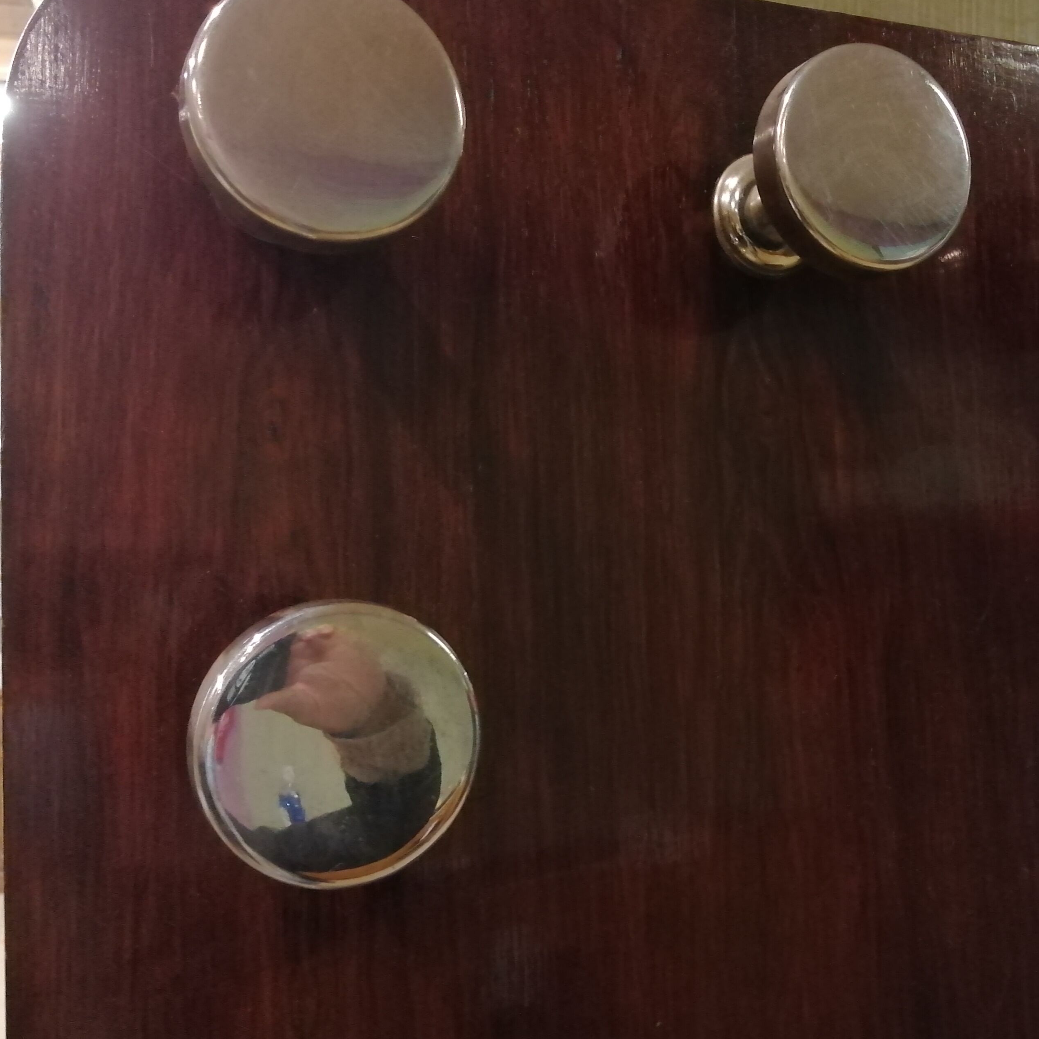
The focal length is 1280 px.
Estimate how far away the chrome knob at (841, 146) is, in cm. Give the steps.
Opposite edges: (715, 186), (970, 185)
Physical span ≈ 7.5 cm
Span in pixels = √((970 - 715)² + (186 - 185)²) = 255 px
Depth = focal length · physical span / span in pixels = 1280 · 7.5 / 255 = 37.6 cm
